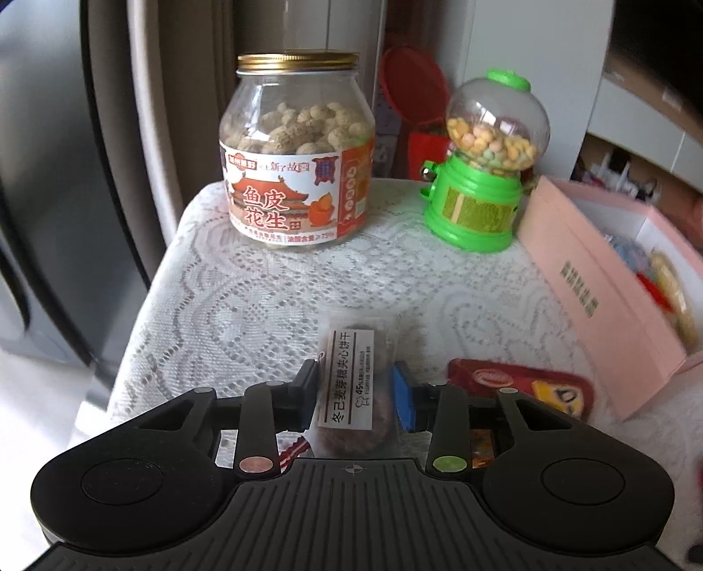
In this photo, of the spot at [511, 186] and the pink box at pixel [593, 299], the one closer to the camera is the pink box at pixel [593, 299].
